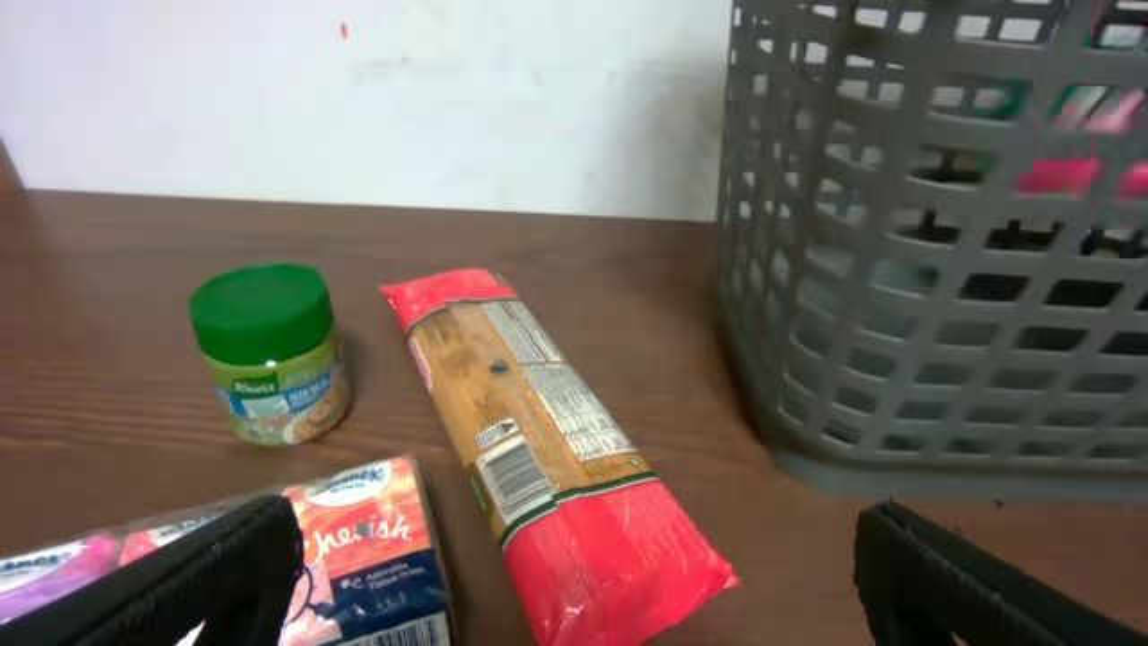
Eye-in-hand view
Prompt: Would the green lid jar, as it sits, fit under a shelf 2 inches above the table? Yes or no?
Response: no

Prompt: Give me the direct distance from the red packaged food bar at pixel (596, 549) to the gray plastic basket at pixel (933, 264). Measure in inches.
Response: My estimate is 6.9 inches.

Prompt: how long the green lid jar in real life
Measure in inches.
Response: close to 3.9 inches

